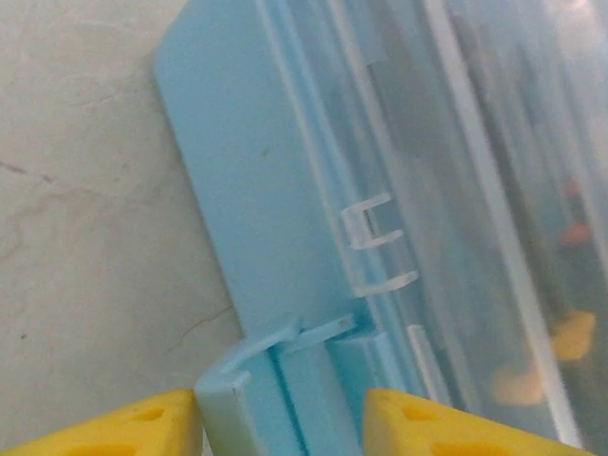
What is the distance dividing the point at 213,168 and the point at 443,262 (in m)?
0.078

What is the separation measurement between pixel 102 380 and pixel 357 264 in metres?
0.083

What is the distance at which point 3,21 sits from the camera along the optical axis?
140 millimetres

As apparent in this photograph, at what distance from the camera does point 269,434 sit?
0.310ft

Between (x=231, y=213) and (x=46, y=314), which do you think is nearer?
(x=46, y=314)

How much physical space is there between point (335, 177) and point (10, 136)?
95 millimetres

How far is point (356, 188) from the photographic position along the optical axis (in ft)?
0.372

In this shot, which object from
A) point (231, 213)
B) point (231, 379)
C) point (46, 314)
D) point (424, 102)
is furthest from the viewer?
point (231, 213)

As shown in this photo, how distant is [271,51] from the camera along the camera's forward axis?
114 millimetres

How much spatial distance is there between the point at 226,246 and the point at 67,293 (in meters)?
0.050

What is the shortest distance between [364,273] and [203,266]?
7.3 centimetres

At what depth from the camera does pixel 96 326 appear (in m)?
0.140

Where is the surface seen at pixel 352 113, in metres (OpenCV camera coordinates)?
(0.011, -0.026, 0.113)

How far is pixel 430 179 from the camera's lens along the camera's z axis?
0.363 ft

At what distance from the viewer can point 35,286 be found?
13.1 centimetres

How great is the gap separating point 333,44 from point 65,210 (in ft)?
0.297

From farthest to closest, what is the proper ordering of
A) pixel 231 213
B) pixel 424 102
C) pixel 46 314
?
pixel 231 213
pixel 46 314
pixel 424 102

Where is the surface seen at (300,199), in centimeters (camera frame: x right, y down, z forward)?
(-0.1, -0.7, 12.3)

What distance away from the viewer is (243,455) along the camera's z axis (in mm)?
86

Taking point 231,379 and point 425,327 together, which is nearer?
point 231,379

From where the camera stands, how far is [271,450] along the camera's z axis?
0.309 feet

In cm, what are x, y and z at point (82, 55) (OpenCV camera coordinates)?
(-7.2, -5.6, 15.4)
